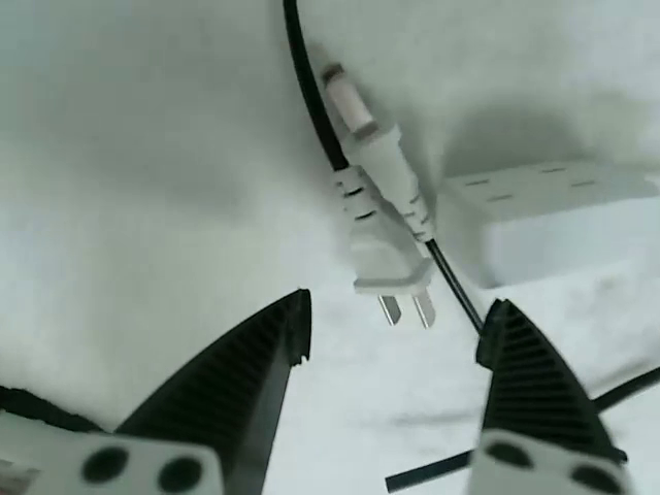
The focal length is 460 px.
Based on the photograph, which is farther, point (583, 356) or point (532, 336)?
point (583, 356)

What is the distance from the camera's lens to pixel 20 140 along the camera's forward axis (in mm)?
132

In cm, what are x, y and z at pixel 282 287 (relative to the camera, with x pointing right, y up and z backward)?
(-1.9, -1.3, -15.2)

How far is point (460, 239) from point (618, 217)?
3.8 centimetres

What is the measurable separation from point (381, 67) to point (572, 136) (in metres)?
0.059

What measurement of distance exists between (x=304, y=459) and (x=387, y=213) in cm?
11.1

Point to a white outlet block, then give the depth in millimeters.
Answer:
(547, 221), 111 millimeters

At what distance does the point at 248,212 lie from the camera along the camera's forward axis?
0.142 meters

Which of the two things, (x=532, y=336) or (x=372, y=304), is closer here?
(x=532, y=336)

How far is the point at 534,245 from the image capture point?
114mm

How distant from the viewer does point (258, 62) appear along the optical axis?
124 mm

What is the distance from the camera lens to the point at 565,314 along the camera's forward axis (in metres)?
0.158

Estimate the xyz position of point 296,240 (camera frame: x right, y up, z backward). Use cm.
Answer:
(-1.4, 0.2, -14.6)

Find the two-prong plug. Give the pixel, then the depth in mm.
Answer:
(384, 253), 136 mm

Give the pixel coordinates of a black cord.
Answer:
(310, 93)

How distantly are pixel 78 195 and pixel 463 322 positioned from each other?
128 mm

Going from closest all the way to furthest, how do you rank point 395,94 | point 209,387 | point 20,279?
point 209,387 < point 395,94 < point 20,279

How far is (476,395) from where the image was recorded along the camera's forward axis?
172 millimetres

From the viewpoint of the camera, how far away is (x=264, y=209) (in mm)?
141

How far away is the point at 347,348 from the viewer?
16.3 centimetres
